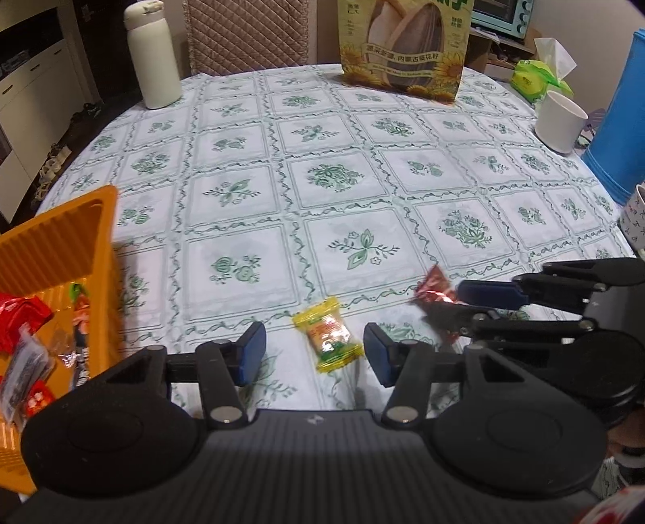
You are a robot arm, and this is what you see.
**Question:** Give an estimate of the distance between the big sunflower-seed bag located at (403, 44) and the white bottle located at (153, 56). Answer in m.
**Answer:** Approx. 0.368 meters

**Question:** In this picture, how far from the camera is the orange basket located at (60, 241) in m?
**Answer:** Approx. 0.184 meters

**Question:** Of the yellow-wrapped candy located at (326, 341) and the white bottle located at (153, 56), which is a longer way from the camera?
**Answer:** The white bottle

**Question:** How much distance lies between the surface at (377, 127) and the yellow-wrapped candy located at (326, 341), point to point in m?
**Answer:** Approx. 0.276 meters

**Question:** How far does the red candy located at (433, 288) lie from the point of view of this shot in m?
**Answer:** Approx. 0.196 meters

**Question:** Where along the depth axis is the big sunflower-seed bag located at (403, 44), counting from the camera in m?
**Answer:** Approx. 0.339 meters

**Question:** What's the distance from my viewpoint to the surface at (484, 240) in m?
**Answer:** Approx. 0.242 meters

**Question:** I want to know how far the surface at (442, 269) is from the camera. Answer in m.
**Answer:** Approx. 0.223 meters

